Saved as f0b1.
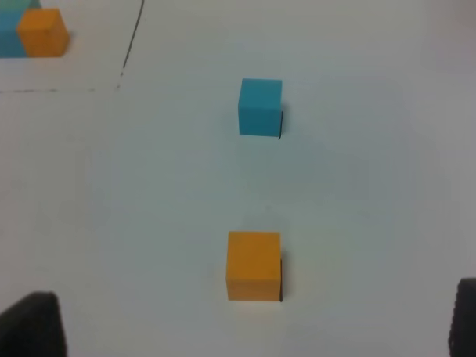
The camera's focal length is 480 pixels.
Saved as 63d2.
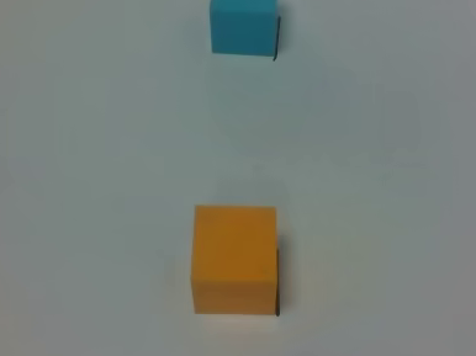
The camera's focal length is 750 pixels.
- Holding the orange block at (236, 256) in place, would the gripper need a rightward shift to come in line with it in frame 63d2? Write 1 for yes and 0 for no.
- 1
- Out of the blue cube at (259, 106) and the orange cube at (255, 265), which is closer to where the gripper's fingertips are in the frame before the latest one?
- The orange cube.
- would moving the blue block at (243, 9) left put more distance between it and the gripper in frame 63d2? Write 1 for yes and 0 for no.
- 0
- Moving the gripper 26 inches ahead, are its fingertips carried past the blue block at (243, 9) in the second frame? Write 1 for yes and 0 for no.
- 1
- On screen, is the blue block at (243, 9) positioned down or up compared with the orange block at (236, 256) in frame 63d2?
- Up.
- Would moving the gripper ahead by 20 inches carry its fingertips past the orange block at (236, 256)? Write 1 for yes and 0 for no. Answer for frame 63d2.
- 1
